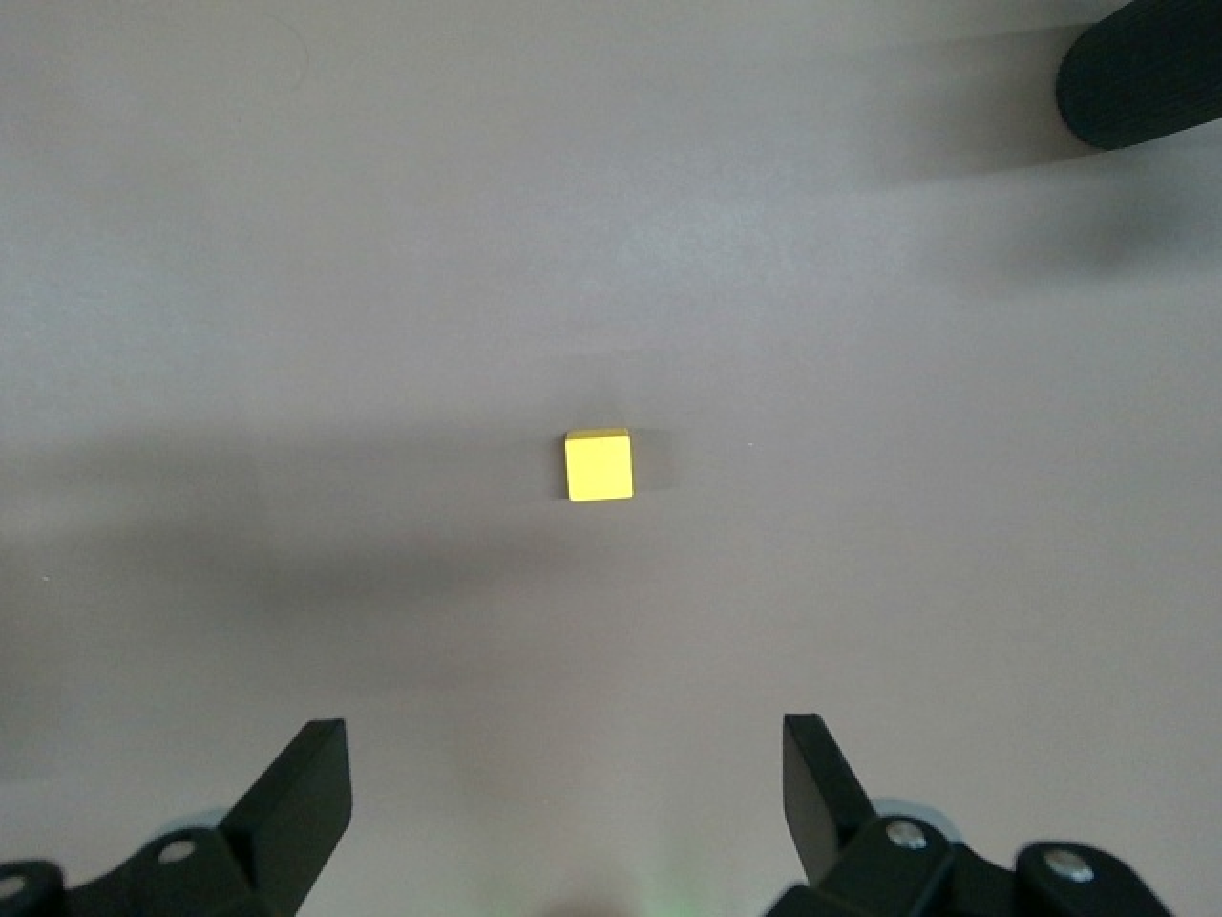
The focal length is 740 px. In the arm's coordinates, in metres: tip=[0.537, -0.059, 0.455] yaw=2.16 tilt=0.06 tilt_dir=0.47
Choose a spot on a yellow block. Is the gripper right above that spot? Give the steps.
Yellow block: pixel (596, 453)
Going straight down, the gripper lands at: (599, 448)
Gap right in the picture ≈ -0.003 m
Gap up in the picture ≈ -0.004 m
Picture right, in the arm's axes = (cos(yaw), sin(yaw)) = (cos(2.16), sin(2.16)) = (-0.556, 0.831)
Picture up, in the arm's axes = (-sin(yaw), cos(yaw)) = (-0.831, -0.556)
Move = gap right × picture right + gap up × picture up = -0.003 × (-0.556, 0.831) + (-0.004) × (-0.831, -0.556) = (0.005, 0.000) m
New position = tip + move = (0.537, -0.059) + (0.005, 0.000) = (0.542, -0.059) m
Distance to move = √(0.005² + 0.000²) = 0.005 m
Lined up (within 0.02 m)? 0.005 < 0.02, so yes
